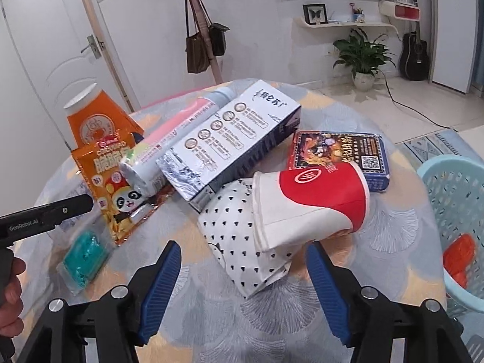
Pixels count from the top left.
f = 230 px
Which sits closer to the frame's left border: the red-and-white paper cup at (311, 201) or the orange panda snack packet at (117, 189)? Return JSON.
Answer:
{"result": "the orange panda snack packet"}
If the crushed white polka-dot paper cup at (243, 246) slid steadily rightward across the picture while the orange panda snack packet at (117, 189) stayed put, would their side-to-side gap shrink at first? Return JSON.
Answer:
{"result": "no"}
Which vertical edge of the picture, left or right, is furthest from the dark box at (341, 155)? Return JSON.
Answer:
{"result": "left"}
